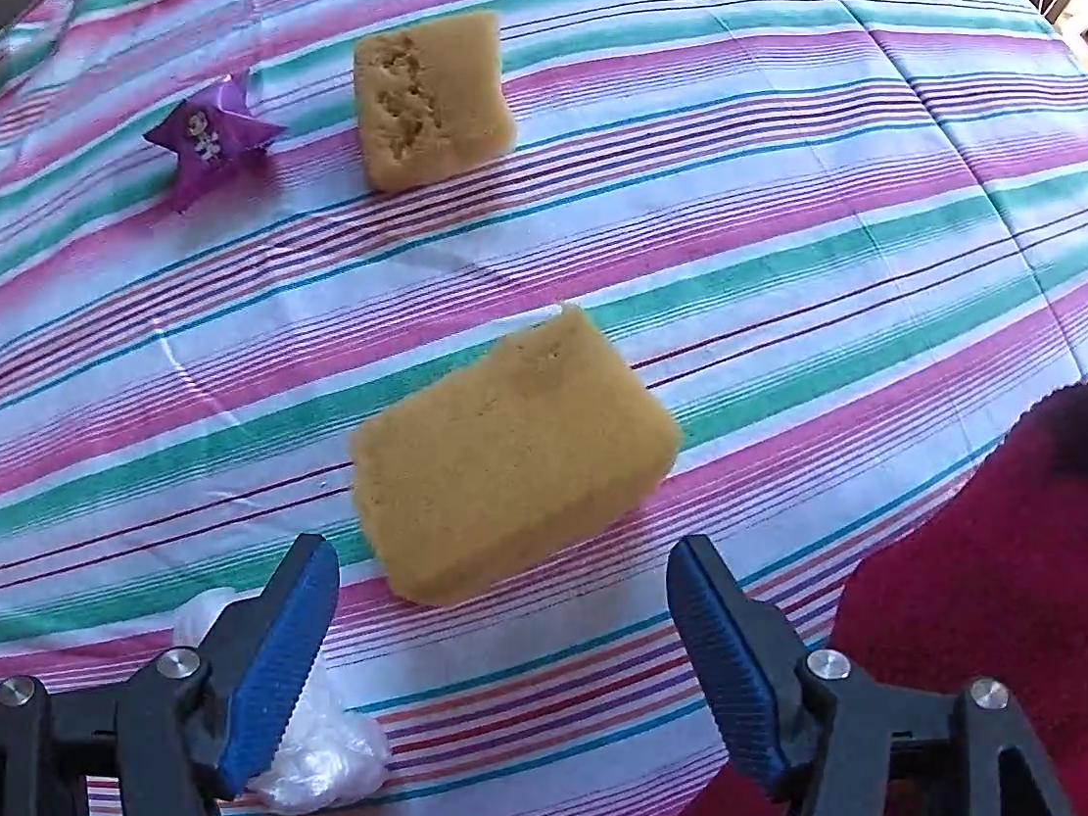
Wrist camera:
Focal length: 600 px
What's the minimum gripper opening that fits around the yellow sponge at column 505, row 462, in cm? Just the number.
5.3

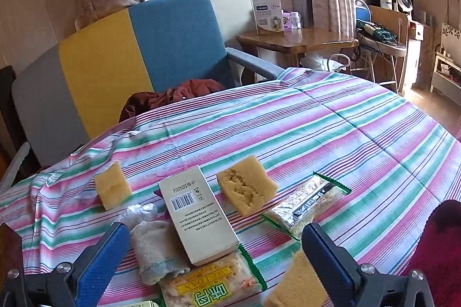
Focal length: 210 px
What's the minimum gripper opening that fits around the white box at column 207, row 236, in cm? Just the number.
4.9

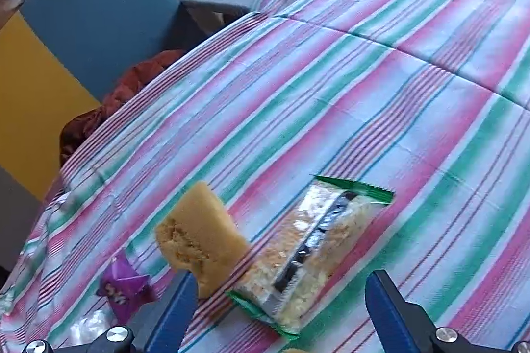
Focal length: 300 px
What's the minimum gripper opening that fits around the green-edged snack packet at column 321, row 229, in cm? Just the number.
4.5

